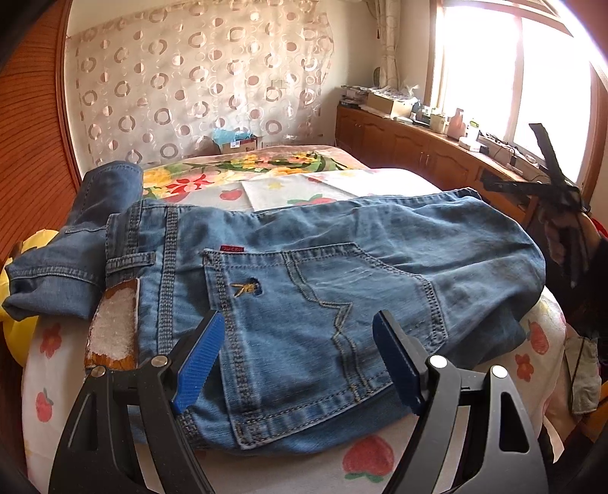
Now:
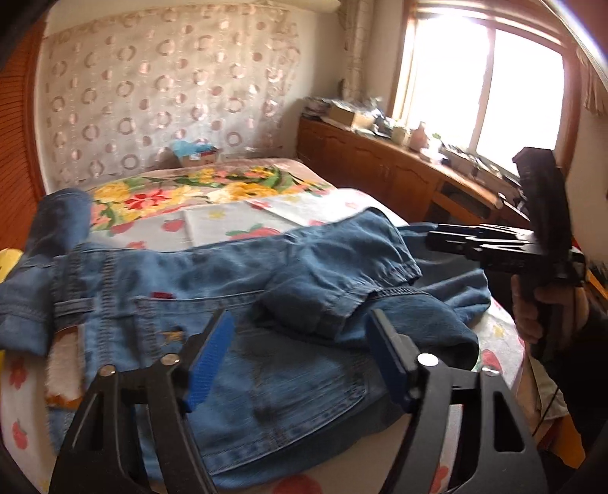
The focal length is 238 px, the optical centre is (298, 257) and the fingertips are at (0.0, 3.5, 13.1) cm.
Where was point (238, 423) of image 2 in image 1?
[320, 373]
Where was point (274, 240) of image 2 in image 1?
[341, 205]
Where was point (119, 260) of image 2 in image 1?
[183, 216]
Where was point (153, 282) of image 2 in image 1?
[221, 237]
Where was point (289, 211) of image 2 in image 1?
[346, 184]
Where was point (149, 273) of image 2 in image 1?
[216, 228]
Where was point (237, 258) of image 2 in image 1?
[306, 219]
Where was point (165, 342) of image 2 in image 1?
[236, 294]
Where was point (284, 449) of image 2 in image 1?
[367, 398]
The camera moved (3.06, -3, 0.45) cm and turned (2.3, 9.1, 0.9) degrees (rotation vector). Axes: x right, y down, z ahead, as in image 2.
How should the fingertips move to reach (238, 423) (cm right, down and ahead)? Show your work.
Match in image 1: (320, 373)
Lens distortion: too large to triangulate
Depth ≈ 11.9 cm
Right of the camera ≈ -3.8 cm
Down from the camera ≈ 10.4 cm
Offset = (right, down, depth) − fingertips = (-3.8, 10.4, 11.9) − (0.0, 3.5, 13.1) = (-3.8, 6.9, -1.2) cm
Is that point where the fingertips would close? no
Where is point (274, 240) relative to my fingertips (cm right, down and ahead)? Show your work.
Match in image 1: (341, 205)
Lens distortion: small
With the camera's turn undone = (341, 205) rotated by (-2.3, -9.1, -0.9) degrees = (302, 215)
Parallax in x = 302 − 274 = 28 px
Pixels from centre = 302 − 298 = 4 px
Depth = (focal length × move right − pixels from centre × move ahead) ÷ parallax = (238 × 3.06 − 4 × 0.45) ÷ 28 = (728.28 − 1.8) ÷ 28 = 726.48 ÷ 28 = 25.9 cm
Right of the camera = (x − centre x) × depth ÷ focal length = (274 − 298) × 25.9 ÷ 238 = -2.6 cm
Down from the camera = (y − centre y) × depth ÷ focal length = (240 − 257) × 25.9 ÷ 238 = -1.8 cm
Offset = (right, down, depth) − fingertips = (-2.6, -1.8, 25.9) − (0.0, 3.5, 13.1) = (-2.6, -5.3, 12.8) cm
Is that point where the fingertips would close? no
